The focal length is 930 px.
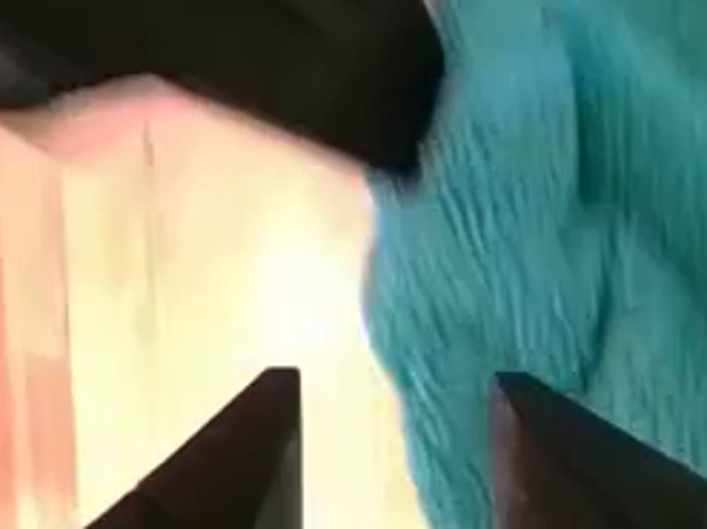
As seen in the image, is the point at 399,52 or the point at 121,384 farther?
the point at 121,384

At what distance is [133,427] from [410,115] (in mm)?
168

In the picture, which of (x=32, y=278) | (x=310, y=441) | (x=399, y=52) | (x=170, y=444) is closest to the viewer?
(x=399, y=52)

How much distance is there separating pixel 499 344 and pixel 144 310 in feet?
0.50

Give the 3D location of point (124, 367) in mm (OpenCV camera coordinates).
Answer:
(-68, 30, 272)

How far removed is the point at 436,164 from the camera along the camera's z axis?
136mm

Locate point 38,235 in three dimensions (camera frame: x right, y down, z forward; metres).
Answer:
(-0.104, -0.009, 0.305)

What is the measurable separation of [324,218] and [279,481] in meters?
0.13

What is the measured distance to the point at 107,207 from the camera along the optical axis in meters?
0.27

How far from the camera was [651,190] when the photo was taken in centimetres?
13.1

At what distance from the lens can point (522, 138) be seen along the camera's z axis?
0.429 feet

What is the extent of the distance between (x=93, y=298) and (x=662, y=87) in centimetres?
19.8

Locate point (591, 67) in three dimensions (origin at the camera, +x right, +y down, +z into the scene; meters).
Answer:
(0.034, -0.029, 0.136)

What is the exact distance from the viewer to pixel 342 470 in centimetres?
20.7

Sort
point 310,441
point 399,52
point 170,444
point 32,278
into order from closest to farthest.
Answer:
point 399,52
point 310,441
point 170,444
point 32,278

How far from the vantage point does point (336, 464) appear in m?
0.21

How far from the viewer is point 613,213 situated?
0.437 feet

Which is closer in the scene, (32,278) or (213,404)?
(213,404)

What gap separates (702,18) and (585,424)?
2.76 inches

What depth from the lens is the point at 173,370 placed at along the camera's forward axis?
0.829 feet

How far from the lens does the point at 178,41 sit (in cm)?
10.4

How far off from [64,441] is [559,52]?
0.747 feet

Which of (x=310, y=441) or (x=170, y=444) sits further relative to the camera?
(x=170, y=444)
